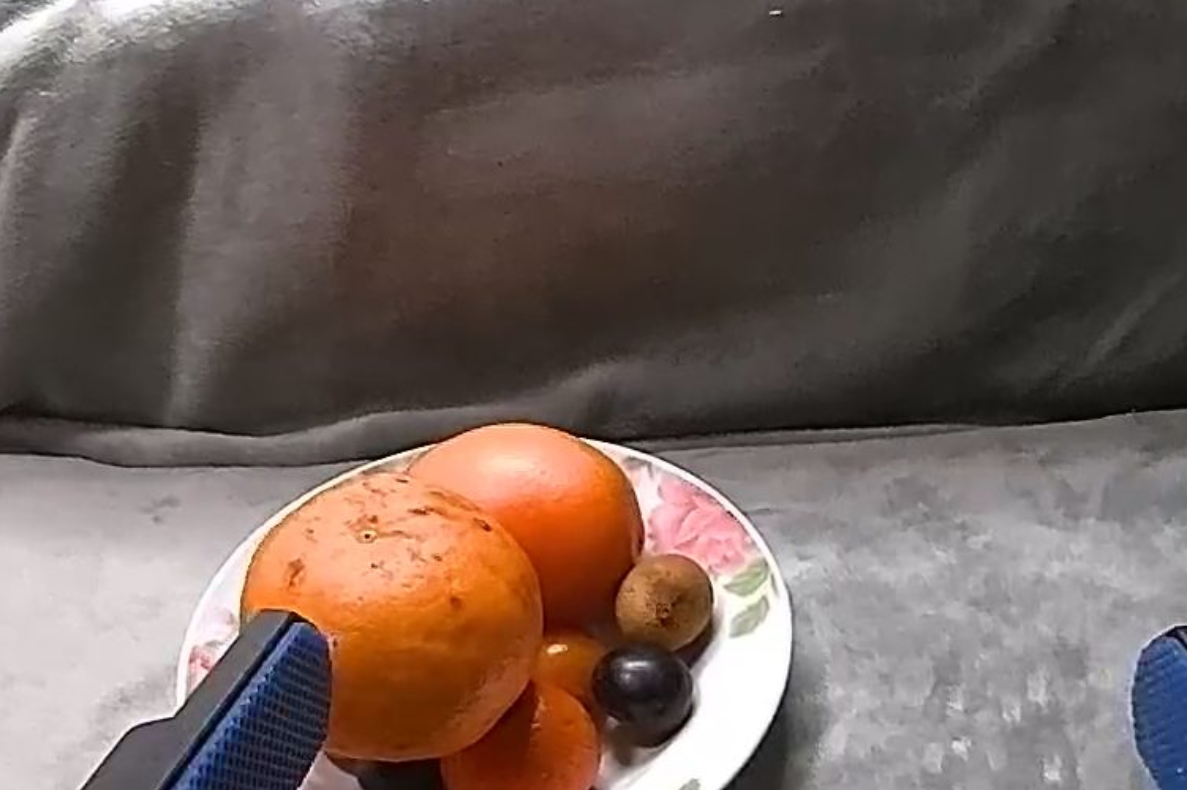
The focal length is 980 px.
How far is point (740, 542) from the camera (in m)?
0.293
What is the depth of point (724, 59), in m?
0.320
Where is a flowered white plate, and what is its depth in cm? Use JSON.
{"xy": [748, 653], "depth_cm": 26.1}
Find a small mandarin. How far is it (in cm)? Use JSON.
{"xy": [527, 756], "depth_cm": 22.0}
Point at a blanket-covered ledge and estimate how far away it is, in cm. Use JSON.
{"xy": [563, 174], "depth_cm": 33.5}
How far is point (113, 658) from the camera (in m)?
0.279
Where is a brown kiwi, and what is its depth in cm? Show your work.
Position in the image: (666, 598)
Edge pixels: (618, 590), (714, 610)
Apparent size = sqrt((714 - 618)^2 + (610 - 590)^2) = 98 px
Physical size ≈ 2.8 cm
Depth = focal length * physical size / apparent size = 980 * 2.8 / 98 = 28.0 cm
